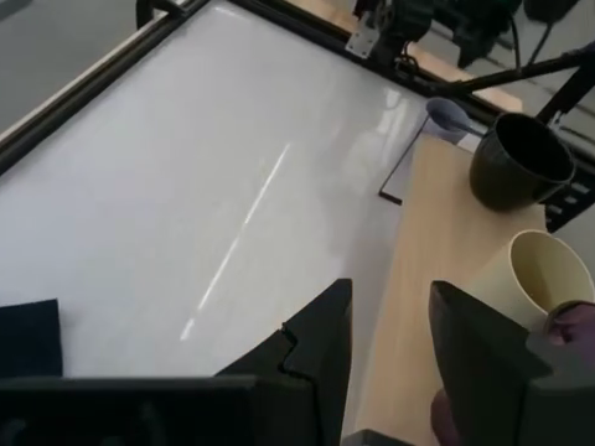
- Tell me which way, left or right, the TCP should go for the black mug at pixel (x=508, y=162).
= right
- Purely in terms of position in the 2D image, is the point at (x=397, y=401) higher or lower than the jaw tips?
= lower
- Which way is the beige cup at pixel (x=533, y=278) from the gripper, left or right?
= right
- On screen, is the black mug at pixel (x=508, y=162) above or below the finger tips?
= above
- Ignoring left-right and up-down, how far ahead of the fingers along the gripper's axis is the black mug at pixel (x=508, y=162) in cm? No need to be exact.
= 33
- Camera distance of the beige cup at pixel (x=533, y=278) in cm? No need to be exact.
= 32
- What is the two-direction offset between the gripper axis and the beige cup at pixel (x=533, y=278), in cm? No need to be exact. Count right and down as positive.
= (13, 9)
